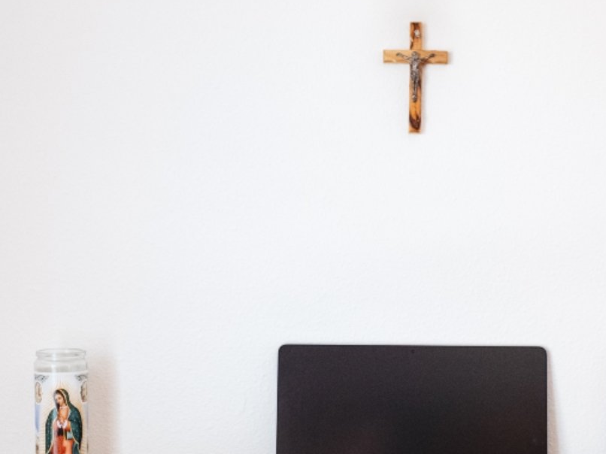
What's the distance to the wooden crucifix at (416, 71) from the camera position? 149.6 centimeters or so.
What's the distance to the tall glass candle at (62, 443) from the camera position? 146.1 centimeters or so.
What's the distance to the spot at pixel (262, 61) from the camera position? 151.2 centimeters or so.
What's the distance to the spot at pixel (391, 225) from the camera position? 152.5 centimeters or so.
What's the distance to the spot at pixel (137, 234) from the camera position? 152.1 centimeters or so.
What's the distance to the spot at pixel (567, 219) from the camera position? 152.9 centimeters or so.
